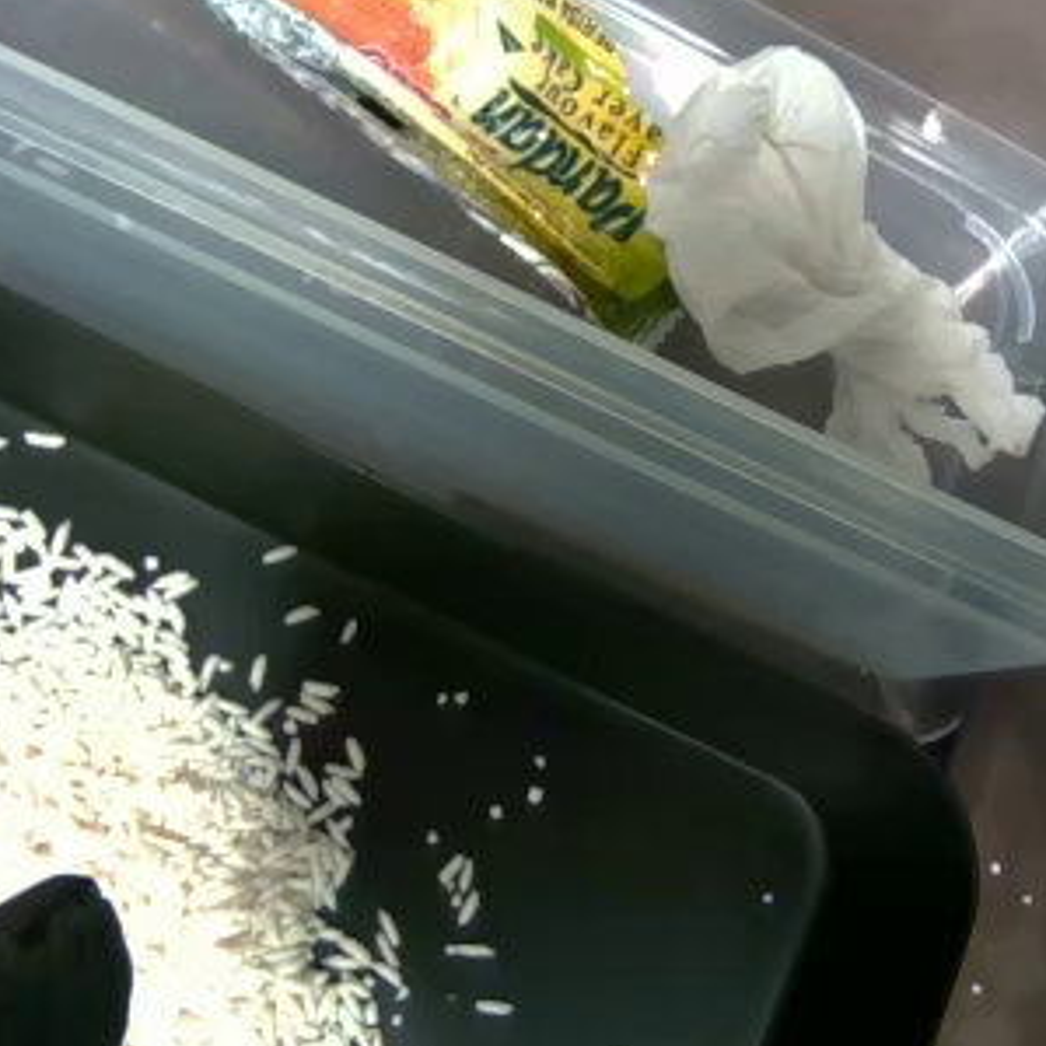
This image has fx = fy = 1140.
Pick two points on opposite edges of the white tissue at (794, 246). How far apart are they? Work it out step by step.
Physical size ≈ 8.6 cm
Edges: (697, 89), (926, 458)
Size in pixels = sqrt((926 - 697)^2 + (458 - 89)^2) = 434 px
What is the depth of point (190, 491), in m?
0.208
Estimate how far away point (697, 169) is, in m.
0.194
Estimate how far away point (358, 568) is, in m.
0.210
